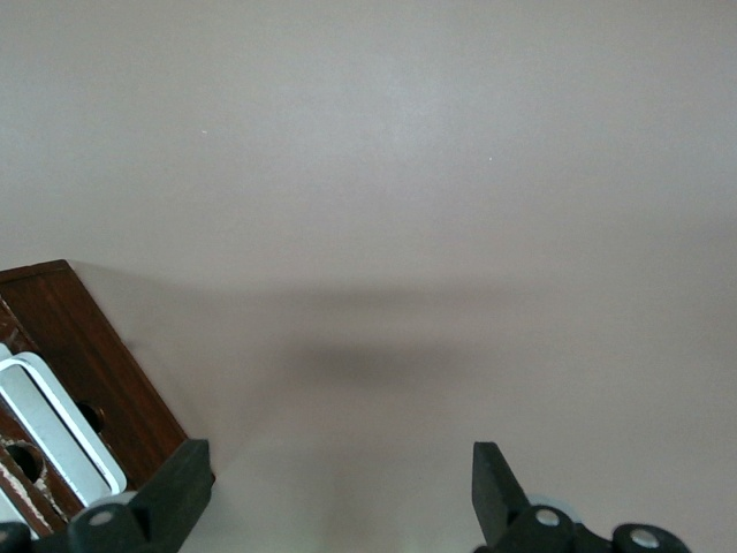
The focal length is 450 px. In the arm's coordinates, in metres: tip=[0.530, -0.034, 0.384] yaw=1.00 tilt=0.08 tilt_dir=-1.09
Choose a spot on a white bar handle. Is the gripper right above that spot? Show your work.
White bar handle: at (58, 425)
Going straight down, the gripper lands at: (372, 250)
Error right in the picture ~ -0.302 m
Error up in the picture ~ -0.145 m
Picture right, in the arm's axes = (cos(yaw), sin(yaw)) = (cos(1.00), sin(1.00)) = (0.540, 0.841)
Picture up, in the arm's axes = (-sin(yaw), cos(yaw)) = (-0.841, 0.540)
Move = error right * picture right + error up * picture up = -0.302 * (0.540, 0.841) + (-0.145) * (-0.841, 0.540) = (-0.041, -0.332) m
New position = tip + move = (0.530, -0.034) + (-0.041, -0.332) = (0.489, -0.366) m
Length of the move = sqrt((-0.041)**2 + (-0.332)**2) = 0.335 m
Lined up (within 0.02 m)? 0.335 >= 0.02, so no
